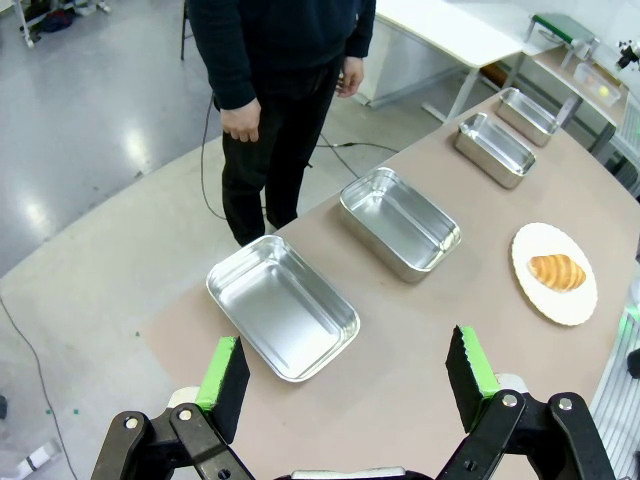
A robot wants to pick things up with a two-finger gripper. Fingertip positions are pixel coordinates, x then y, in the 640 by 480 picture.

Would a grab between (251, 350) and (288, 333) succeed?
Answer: No

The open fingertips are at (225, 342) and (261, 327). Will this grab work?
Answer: Yes

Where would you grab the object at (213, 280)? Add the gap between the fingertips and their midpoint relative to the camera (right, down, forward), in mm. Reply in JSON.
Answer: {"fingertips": [[239, 346], [256, 333]], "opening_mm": 29, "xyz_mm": [-94, 123, 457]}

